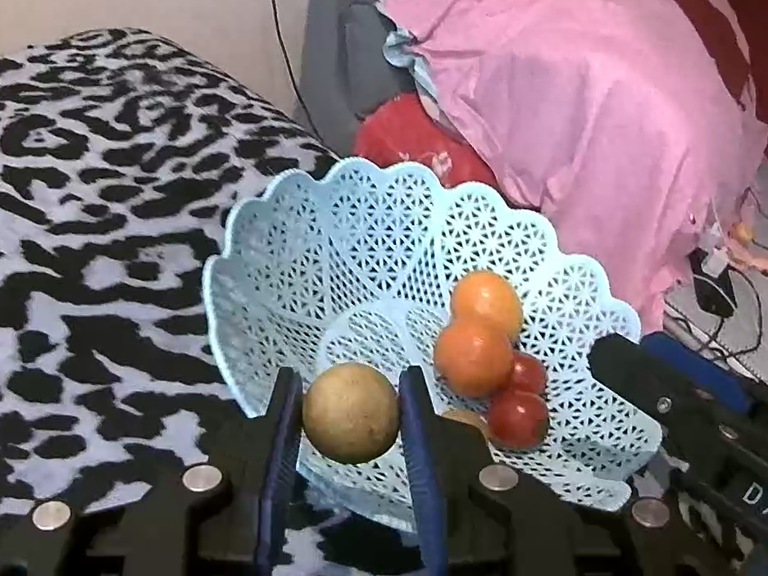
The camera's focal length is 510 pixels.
1. Viewing this image upside down (turned, not mirrored), which side of the pale yellowish round fruit near [352, 413] is the orange near [470, 354] on, right or left?
left
2. If the pale yellowish round fruit near [352, 413] is pushed straight away from the orange near [470, 354], which way does the pale yellowish round fruit near [352, 413] slide in the image, left or right?
left
